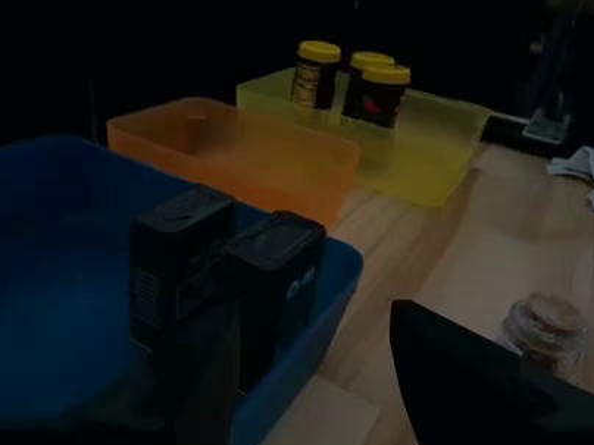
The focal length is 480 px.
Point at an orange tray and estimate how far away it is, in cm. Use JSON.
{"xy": [243, 152], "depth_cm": 48.7}
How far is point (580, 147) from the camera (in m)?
0.640
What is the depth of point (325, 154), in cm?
42.9
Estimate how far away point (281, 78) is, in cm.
60.1
